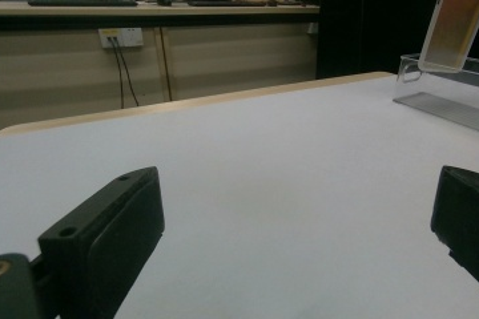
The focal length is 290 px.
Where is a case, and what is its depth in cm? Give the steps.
Position in the image: (453, 32)
Edges: (429, 27), (472, 41)
Size in pixels = sqrt((472 - 429)^2 + (41 - 27)^2) = 45 px
Physical size ≈ 7.1 cm
Depth = focal length * physical size / size in pixels = 290 * 7.1 / 45 = 45.8 cm
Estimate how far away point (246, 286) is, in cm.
18.0
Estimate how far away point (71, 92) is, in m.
1.238
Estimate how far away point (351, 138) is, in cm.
35.9
